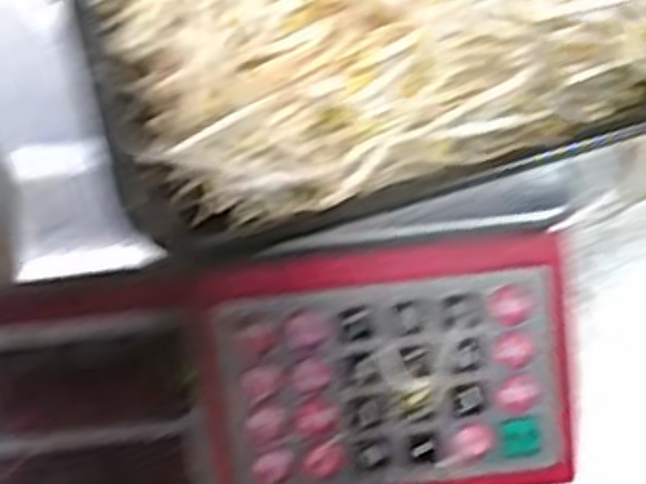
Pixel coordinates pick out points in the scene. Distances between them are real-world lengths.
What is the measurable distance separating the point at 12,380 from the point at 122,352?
0.040 metres

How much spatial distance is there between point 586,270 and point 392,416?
0.113 m

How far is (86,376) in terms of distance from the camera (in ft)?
1.308

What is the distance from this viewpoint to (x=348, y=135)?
0.981 feet

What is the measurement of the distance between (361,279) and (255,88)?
4.40 inches

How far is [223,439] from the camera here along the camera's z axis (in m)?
0.408

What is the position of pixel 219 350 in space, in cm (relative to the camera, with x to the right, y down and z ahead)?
(-3.6, 3.7, 39.9)

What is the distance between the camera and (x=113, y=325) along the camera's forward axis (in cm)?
39.2

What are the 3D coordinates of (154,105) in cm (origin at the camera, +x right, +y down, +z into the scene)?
(-4.6, -3.8, 31.0)

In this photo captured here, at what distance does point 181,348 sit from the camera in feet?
1.304

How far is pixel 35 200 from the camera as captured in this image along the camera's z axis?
14.69 inches

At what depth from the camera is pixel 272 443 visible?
0.410m

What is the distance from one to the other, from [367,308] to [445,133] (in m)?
0.103

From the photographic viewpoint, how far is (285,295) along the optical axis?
39.3 centimetres

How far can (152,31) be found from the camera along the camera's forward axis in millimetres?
308

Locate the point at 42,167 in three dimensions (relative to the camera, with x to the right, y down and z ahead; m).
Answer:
(-0.092, -0.025, 0.375)
